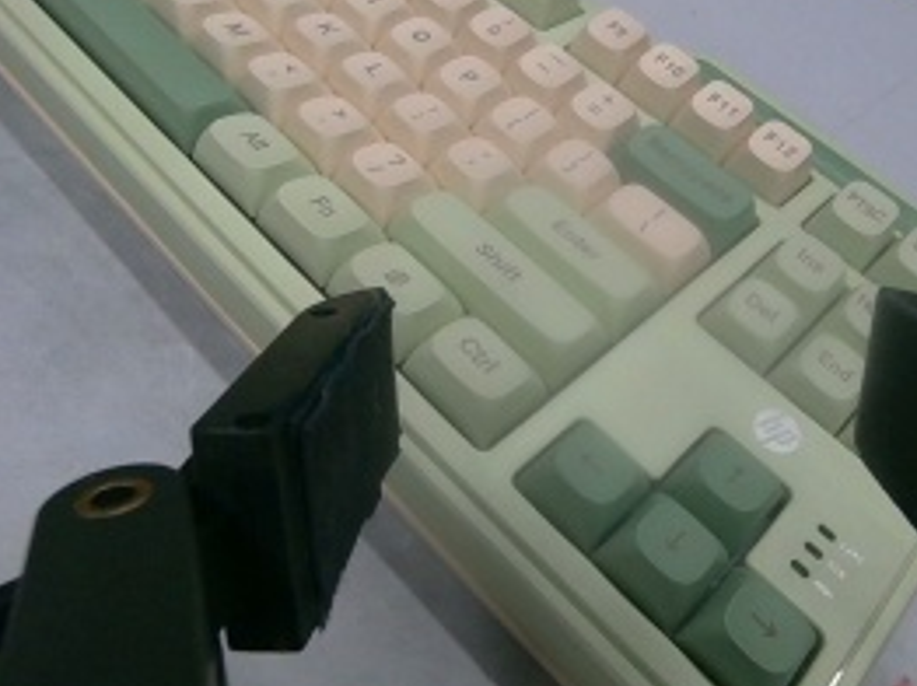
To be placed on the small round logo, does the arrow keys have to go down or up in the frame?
Up
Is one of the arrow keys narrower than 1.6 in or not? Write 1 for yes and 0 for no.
1
